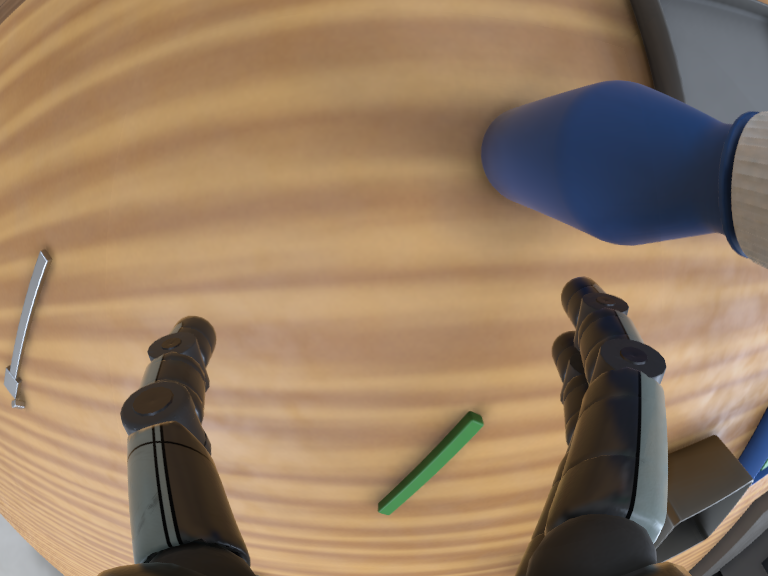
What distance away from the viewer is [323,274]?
0.21 meters

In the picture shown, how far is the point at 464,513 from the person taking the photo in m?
0.30

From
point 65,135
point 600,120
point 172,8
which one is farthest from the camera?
point 65,135

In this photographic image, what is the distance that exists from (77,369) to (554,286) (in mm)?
420

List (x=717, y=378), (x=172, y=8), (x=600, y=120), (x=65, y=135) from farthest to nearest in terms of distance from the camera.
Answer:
(x=717, y=378)
(x=65, y=135)
(x=172, y=8)
(x=600, y=120)

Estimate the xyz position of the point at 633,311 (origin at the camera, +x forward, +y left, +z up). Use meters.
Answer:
(0.218, -0.185, -0.017)

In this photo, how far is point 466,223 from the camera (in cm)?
19.9

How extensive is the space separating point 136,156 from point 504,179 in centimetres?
22.4

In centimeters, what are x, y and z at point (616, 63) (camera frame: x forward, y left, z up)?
(15.7, -14.6, 14.1)

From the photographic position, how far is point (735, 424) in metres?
0.28

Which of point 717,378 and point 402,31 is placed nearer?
point 402,31

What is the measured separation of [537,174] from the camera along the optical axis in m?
0.11

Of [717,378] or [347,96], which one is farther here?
[717,378]

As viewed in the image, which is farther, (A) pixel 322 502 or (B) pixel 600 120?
(A) pixel 322 502

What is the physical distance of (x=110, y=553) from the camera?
445mm

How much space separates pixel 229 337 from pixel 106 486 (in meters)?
0.37

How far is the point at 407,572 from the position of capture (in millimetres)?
357

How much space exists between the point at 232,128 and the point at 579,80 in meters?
0.21

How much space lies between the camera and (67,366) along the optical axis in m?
0.25

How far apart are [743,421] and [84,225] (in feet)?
2.48

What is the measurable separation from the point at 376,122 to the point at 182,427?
0.559ft

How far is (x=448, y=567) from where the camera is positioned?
1.156ft

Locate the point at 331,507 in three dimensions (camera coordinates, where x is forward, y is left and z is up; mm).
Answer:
(298, 51, -214)
